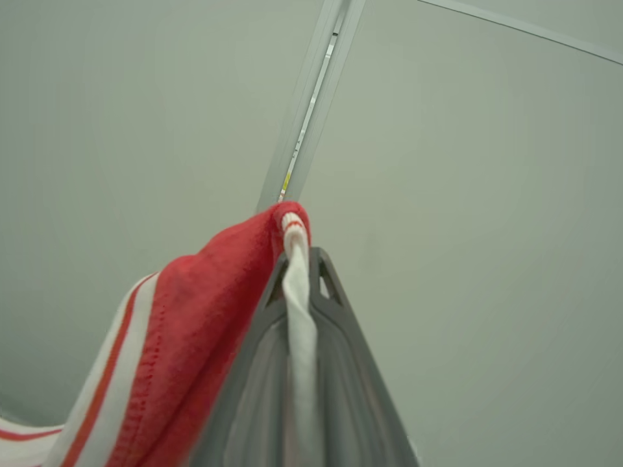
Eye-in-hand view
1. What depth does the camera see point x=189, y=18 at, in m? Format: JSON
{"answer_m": 0.616}
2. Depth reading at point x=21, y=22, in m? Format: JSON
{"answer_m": 0.631}
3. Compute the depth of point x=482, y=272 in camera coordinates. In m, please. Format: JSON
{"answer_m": 0.608}
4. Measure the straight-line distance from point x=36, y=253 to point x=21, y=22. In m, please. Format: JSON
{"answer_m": 0.516}
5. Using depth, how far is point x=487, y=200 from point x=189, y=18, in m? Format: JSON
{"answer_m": 0.680}
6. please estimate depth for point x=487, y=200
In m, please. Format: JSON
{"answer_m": 0.605}
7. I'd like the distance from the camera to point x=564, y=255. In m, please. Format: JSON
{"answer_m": 0.600}
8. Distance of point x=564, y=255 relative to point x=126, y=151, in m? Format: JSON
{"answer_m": 0.868}
